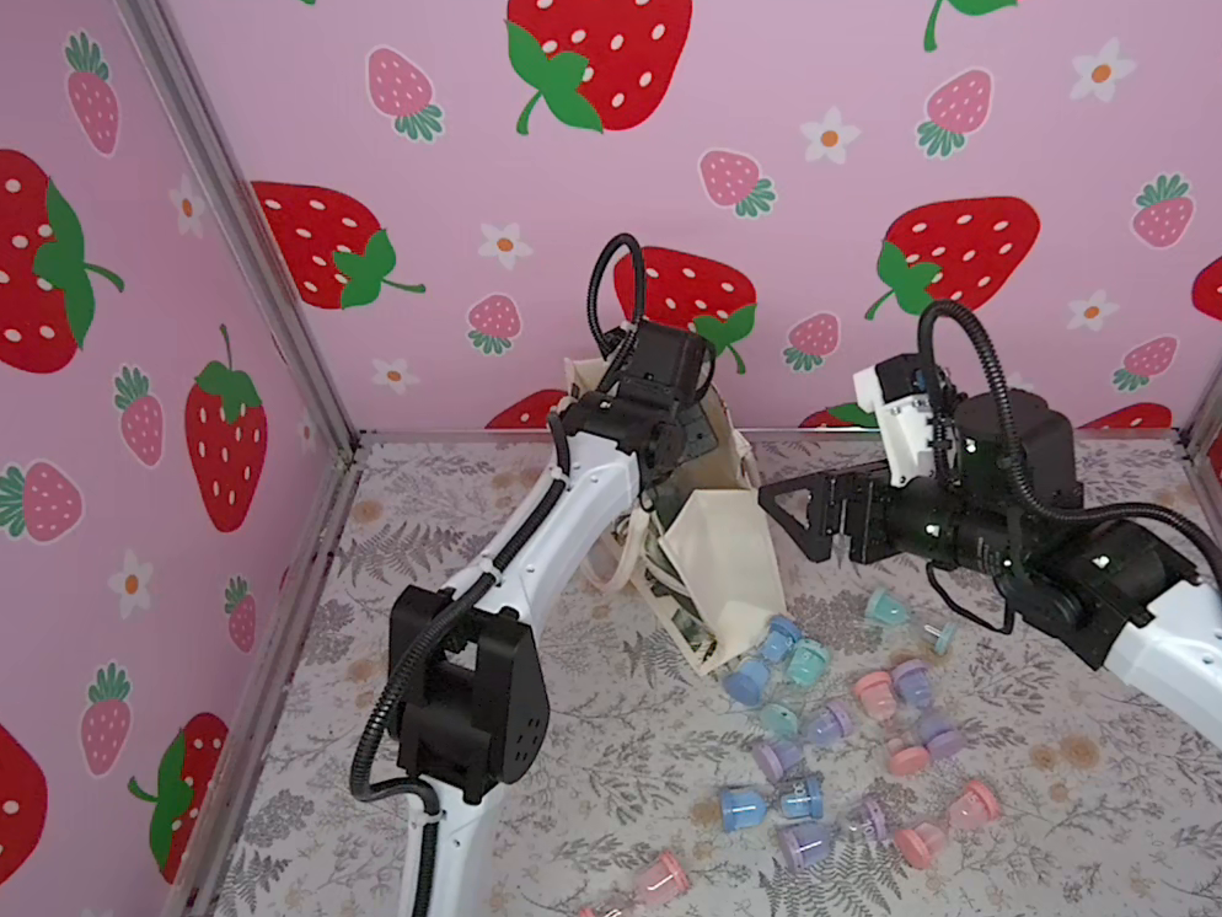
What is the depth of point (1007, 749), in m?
0.949
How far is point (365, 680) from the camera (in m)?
0.998
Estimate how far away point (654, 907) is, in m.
0.839
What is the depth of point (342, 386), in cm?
120.4
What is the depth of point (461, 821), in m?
0.601
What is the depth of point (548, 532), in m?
0.621
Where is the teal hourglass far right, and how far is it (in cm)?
(942, 642), 99.6 cm
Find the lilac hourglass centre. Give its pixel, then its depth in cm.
(804, 845), 84.7 cm
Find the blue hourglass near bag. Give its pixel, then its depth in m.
(781, 636), 1.010 m
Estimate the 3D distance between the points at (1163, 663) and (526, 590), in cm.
38.6
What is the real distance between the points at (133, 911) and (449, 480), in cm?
58.3
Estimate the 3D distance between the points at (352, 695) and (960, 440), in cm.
74.5
